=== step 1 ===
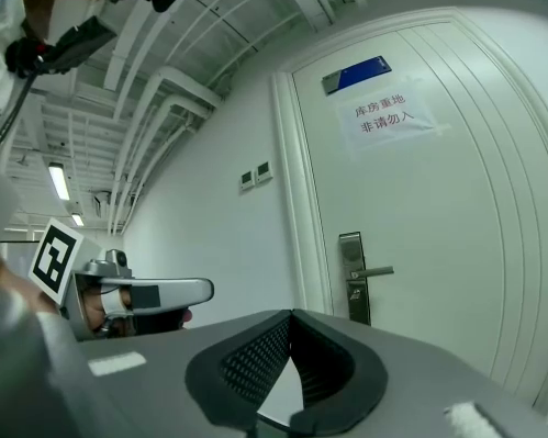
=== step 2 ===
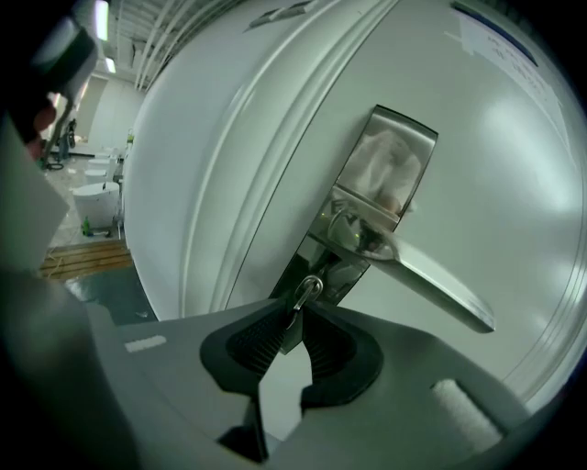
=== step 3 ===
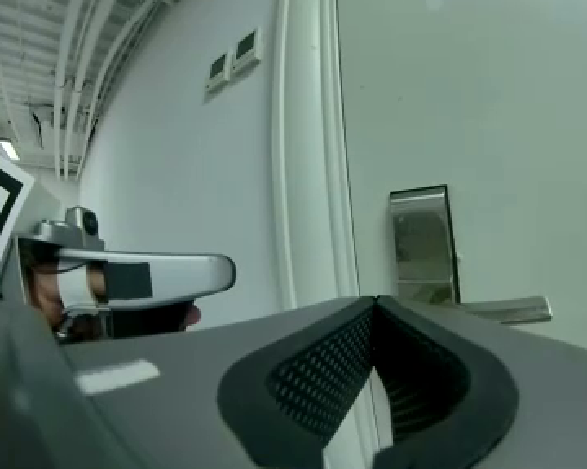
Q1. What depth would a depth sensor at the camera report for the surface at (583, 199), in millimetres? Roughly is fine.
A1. ~128 mm.

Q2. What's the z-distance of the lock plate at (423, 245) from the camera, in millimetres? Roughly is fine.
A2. ~246 mm.

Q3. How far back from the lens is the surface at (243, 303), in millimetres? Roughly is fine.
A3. ~492 mm.

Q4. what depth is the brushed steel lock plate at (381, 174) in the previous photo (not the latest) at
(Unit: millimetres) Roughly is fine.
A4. ~100 mm.

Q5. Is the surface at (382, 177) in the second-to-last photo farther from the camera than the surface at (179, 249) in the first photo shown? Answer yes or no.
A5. No.

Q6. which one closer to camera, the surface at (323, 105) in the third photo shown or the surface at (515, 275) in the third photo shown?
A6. The surface at (515, 275) in the third photo shown.

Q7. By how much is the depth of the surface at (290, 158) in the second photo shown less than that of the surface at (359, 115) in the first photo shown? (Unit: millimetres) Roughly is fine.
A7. 360 mm.

